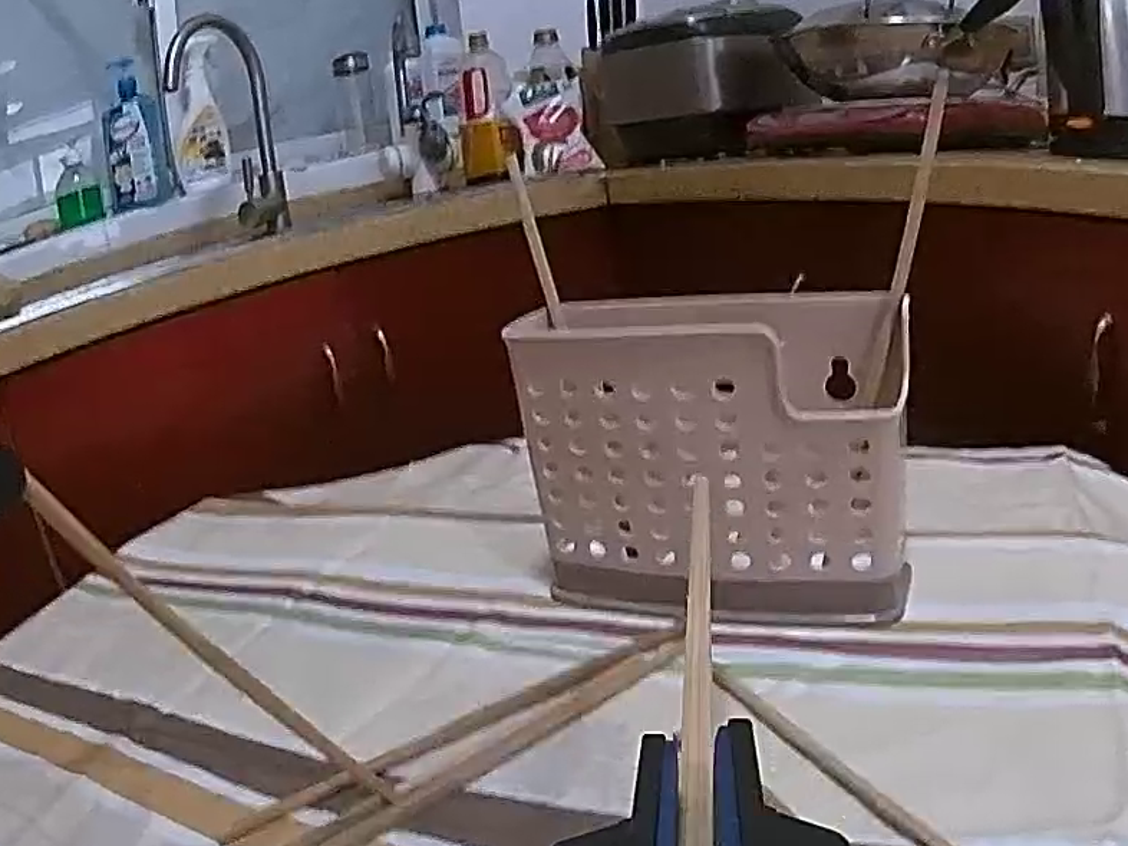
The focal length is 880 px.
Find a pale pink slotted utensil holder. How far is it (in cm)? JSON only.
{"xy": [640, 401], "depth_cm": 38.6}
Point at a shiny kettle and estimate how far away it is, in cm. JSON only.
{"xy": [1111, 63], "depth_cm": 68.1}
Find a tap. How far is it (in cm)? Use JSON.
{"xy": [266, 207], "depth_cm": 115.7}
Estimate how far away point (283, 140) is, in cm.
135.2
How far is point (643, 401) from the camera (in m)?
0.386
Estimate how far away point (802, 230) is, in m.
0.872
